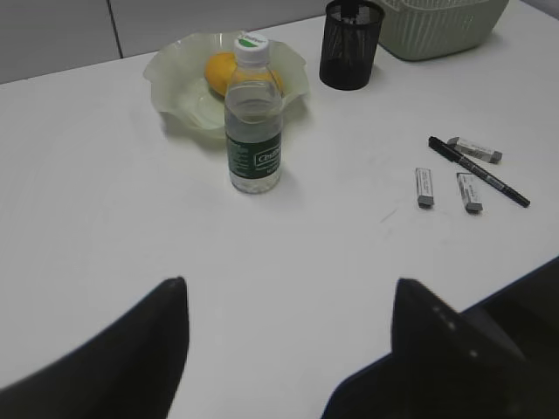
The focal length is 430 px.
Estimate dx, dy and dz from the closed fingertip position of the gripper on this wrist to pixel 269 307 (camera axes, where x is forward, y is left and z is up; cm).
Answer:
(26.4, 1.1, -6.9)

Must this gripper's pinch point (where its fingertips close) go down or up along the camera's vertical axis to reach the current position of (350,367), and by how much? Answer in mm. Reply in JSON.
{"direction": "down", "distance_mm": 109}

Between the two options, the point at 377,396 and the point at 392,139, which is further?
the point at 392,139

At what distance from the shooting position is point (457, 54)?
708mm

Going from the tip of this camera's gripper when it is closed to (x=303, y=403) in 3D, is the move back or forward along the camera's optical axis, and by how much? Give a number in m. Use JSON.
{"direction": "forward", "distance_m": 0.210}

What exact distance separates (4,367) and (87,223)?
0.491 feet

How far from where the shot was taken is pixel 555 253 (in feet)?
1.434

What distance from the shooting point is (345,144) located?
0.543m

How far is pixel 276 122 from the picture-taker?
425 millimetres

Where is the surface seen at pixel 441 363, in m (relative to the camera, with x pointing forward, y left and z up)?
(0.087, -0.033, -0.034)

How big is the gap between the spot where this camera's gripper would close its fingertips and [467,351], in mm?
52

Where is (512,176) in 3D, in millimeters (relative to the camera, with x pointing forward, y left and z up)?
(513, -276, 21)

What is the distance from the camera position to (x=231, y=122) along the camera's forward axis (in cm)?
41.7

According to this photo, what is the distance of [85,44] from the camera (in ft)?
2.094

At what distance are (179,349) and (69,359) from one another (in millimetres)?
36

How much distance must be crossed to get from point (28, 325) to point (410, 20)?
2.005ft

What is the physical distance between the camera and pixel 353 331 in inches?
14.65

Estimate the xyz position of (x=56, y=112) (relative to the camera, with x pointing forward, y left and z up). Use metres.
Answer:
(0.570, 0.294, 0.109)

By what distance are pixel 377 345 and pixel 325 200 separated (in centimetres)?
16.8

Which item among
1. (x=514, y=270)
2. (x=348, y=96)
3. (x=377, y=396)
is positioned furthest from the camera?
(x=348, y=96)

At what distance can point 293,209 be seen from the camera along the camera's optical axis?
1.524 feet

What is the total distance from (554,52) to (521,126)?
0.803 feet

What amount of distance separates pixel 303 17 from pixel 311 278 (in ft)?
1.813

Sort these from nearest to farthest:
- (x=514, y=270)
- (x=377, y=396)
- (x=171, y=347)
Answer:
1. (x=171, y=347)
2. (x=377, y=396)
3. (x=514, y=270)

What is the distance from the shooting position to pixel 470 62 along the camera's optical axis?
691 mm

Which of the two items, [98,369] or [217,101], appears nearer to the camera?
[98,369]

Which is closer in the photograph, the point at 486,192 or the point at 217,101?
the point at 486,192
